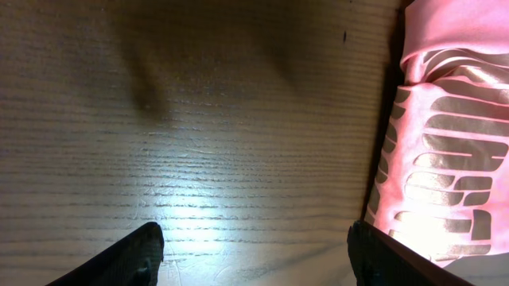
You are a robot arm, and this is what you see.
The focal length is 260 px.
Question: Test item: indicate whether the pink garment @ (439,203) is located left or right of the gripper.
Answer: right

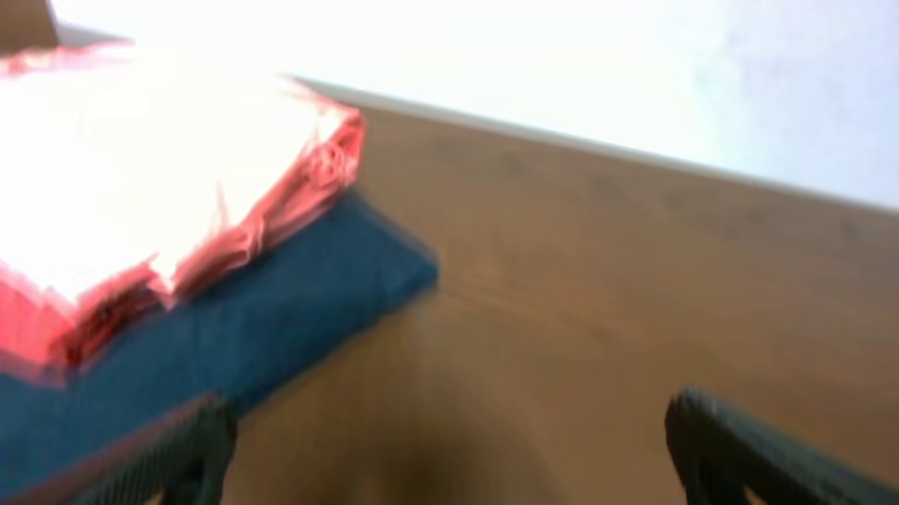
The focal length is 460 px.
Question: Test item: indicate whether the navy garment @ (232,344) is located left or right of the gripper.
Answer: left

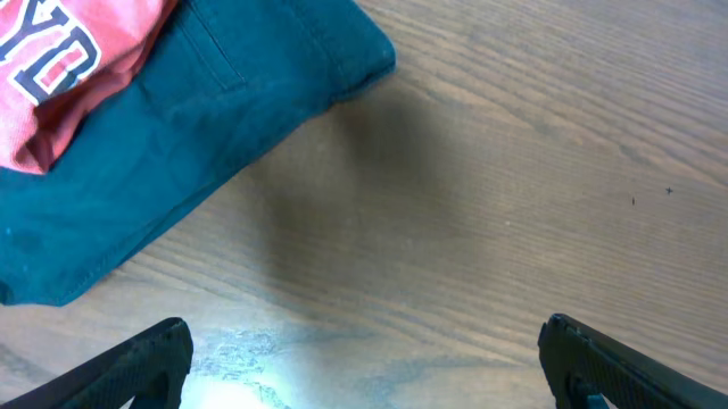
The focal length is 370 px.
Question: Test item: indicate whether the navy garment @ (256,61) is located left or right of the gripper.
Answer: left

